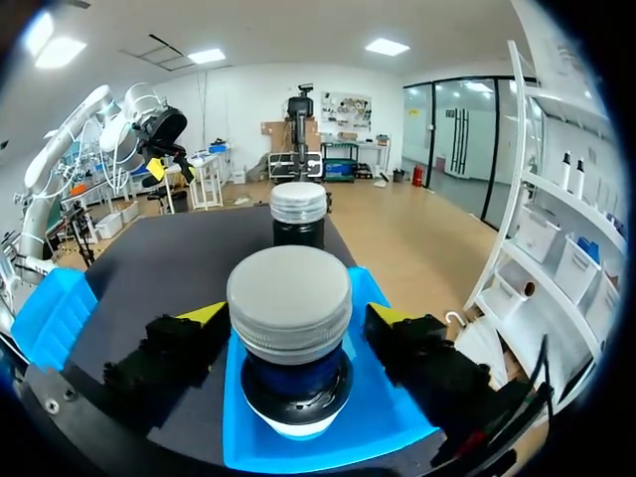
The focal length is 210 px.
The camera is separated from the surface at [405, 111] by three hundred eighty-six centimetres.
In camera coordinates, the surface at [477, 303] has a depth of ninety-eight centimetres.
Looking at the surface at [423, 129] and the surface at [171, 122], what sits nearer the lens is the surface at [171, 122].
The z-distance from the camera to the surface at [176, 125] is thirty-four centimetres.
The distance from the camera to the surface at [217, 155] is two hundred forty-one centimetres.
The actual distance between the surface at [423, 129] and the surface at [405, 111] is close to seventy-nine centimetres.
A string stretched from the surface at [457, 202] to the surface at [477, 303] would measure two hundred seventy-one centimetres.
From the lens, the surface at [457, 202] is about two hundred ninety-eight centimetres away.
